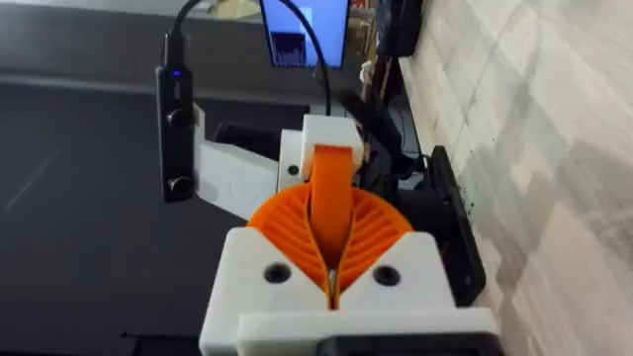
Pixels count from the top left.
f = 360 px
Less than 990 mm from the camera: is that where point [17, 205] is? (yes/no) no
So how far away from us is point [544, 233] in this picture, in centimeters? 26.3 cm from the camera.
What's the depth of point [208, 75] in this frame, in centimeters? Approximately 319.3 cm.
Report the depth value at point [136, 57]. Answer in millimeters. 2930 mm from the camera.
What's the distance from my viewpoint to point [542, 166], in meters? Roughly 0.271 m from the viewpoint.
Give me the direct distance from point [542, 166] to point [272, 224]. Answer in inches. Roughly 9.1 in in a straight line.
